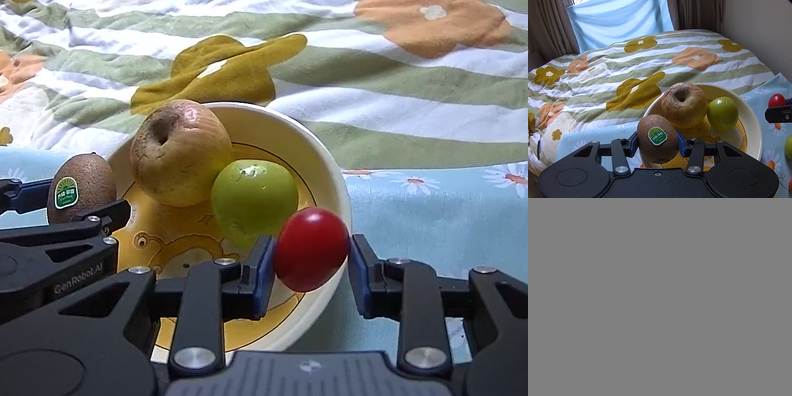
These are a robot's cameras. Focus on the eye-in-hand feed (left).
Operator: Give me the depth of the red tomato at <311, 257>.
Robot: 5.0 inches.
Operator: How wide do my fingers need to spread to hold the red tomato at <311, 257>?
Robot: 0.9 inches.
